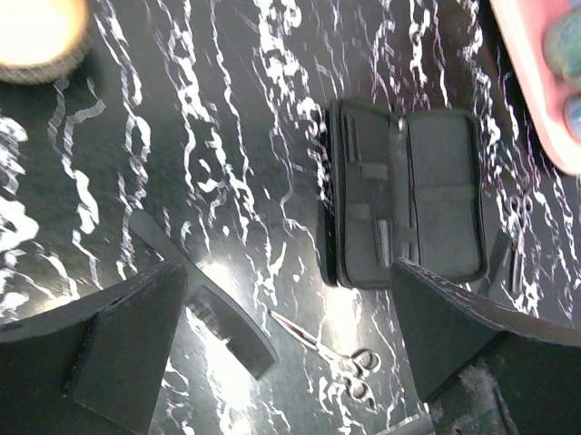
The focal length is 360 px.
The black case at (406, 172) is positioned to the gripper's right.
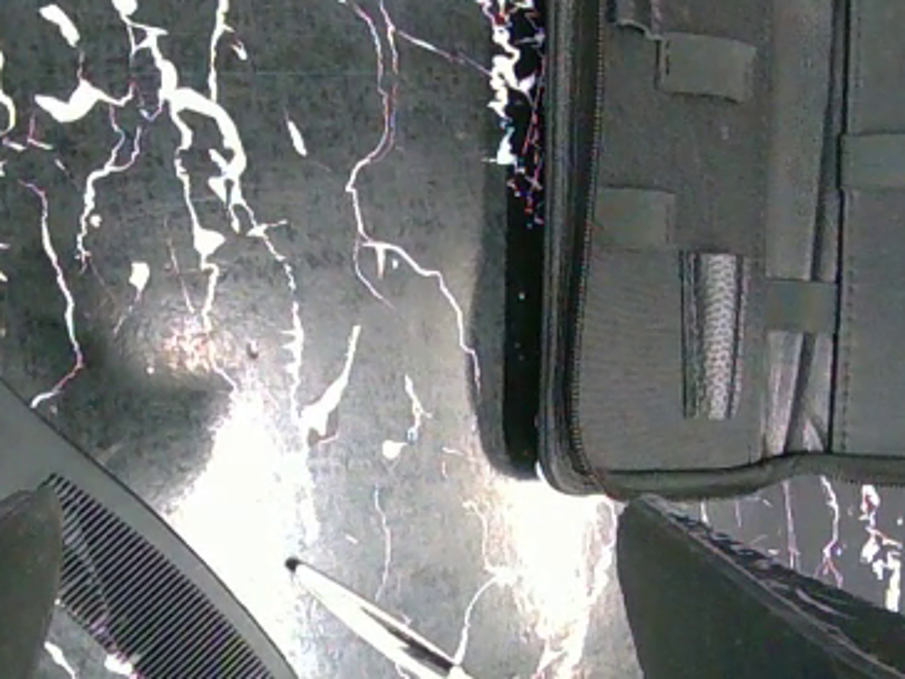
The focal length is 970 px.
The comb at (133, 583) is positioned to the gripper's left.
